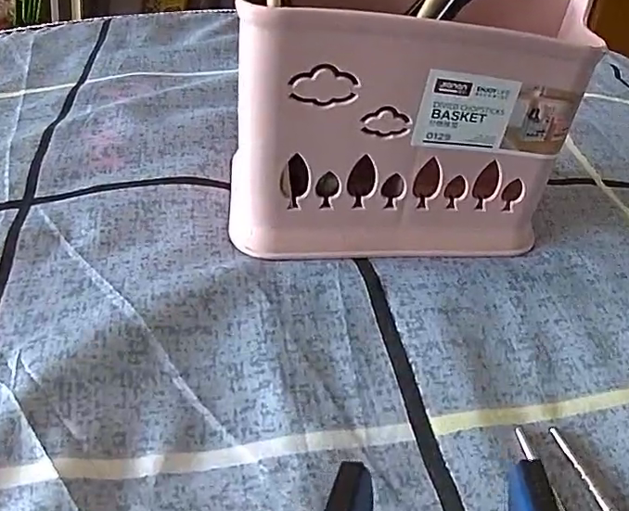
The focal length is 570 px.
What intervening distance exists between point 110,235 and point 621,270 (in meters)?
0.242

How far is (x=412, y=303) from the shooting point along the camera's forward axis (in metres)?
0.225

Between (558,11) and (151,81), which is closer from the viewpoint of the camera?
(558,11)

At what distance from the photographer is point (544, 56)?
197mm

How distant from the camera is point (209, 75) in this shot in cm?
38.3

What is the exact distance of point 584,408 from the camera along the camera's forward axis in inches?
7.47

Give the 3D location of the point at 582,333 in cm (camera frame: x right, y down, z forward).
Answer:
(11.1, 3.1, 21.9)

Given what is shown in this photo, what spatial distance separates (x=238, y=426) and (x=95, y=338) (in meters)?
0.066

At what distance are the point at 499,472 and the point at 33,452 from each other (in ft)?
0.504

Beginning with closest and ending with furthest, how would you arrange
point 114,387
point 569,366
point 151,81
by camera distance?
1. point 114,387
2. point 569,366
3. point 151,81

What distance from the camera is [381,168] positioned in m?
0.229

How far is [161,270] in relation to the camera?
9.08 inches

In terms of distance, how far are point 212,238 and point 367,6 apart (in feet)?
0.392

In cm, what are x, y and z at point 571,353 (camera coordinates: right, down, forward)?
(10.2, 3.9, 21.0)

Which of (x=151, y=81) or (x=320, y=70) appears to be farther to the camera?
(x=151, y=81)

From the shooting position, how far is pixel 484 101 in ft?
0.688

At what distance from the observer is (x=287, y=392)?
7.41 inches

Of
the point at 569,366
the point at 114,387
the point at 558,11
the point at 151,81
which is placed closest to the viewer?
the point at 114,387

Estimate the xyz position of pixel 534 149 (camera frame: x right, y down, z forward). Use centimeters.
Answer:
(9.1, -4.7, 22.7)

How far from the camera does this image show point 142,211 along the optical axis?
26.2cm

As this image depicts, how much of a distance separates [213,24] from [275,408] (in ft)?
1.283

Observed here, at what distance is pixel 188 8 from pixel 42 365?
4.514ft

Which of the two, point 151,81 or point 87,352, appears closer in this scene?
point 87,352
